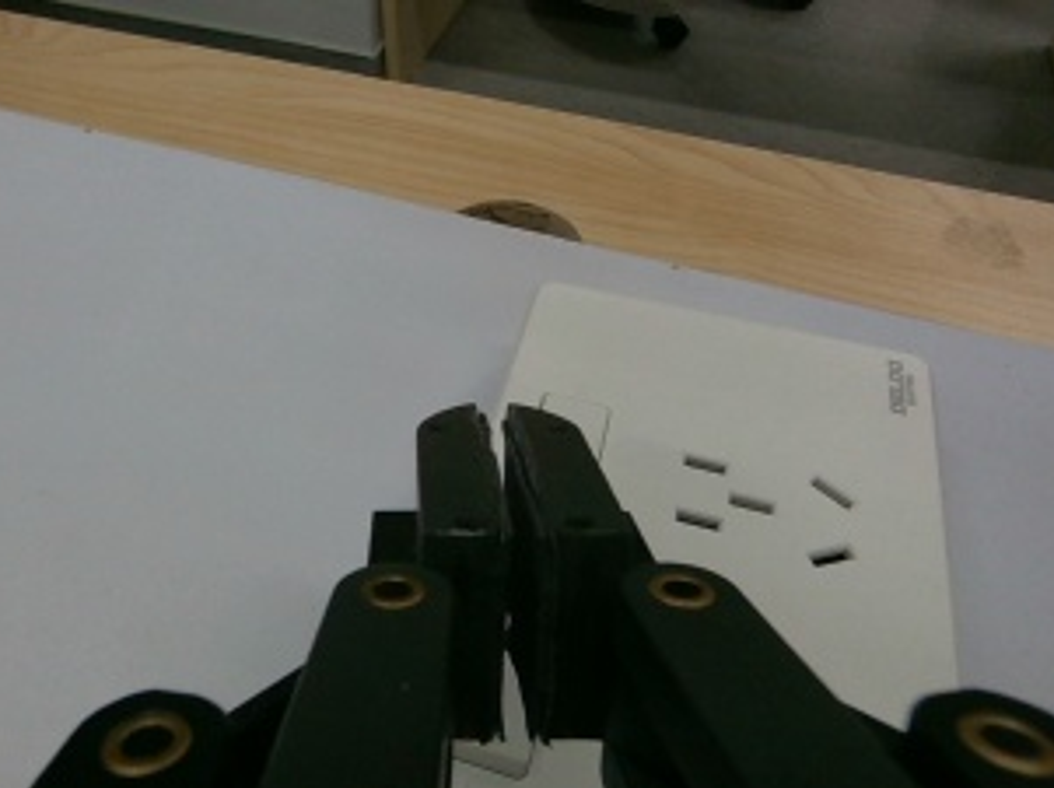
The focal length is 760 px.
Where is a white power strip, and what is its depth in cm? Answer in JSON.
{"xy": [803, 527], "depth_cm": 13.7}
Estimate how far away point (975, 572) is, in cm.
15.7
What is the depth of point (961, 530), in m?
0.16
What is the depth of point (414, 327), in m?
0.20
